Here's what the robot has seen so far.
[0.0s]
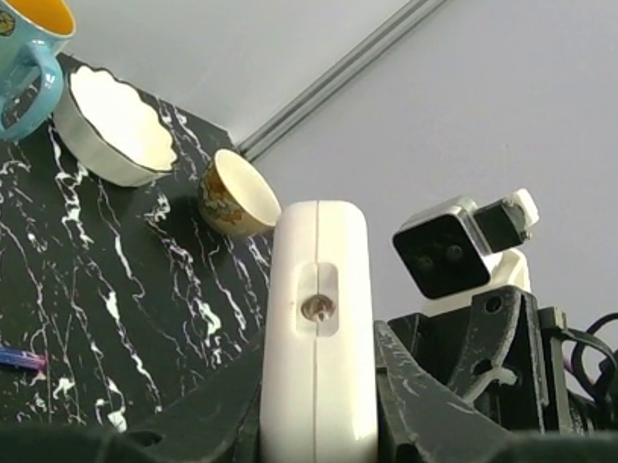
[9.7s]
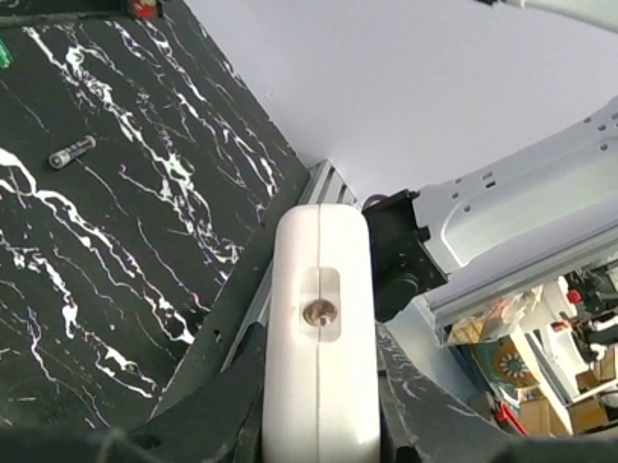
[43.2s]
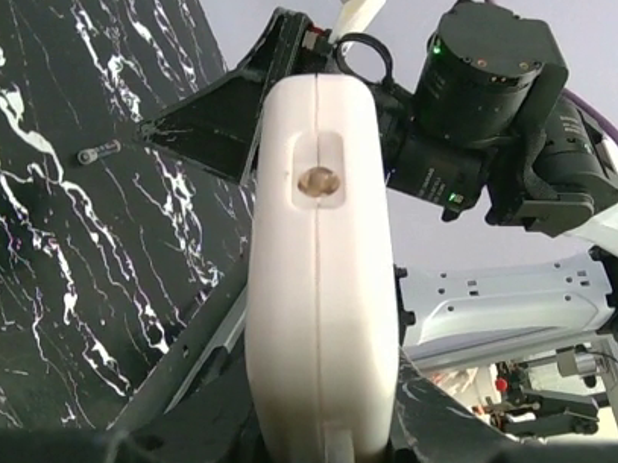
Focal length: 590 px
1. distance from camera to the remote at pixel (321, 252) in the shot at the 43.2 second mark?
6.9 cm.
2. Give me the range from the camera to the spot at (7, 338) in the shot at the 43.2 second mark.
31.9 cm.
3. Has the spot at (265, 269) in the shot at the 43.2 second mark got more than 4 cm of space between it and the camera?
Yes.
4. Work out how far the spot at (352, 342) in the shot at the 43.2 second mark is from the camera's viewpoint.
6.2 cm.
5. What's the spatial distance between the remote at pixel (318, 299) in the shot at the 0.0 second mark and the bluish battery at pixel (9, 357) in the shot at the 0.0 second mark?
36.3 cm.
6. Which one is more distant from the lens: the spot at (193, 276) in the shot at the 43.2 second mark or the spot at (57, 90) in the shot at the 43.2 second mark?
The spot at (193, 276) in the shot at the 43.2 second mark.
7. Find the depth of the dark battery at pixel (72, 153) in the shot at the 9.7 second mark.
40.9 cm.
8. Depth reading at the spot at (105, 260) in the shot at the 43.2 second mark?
41.5 cm.
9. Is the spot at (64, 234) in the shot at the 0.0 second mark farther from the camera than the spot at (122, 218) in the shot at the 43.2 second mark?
Yes.
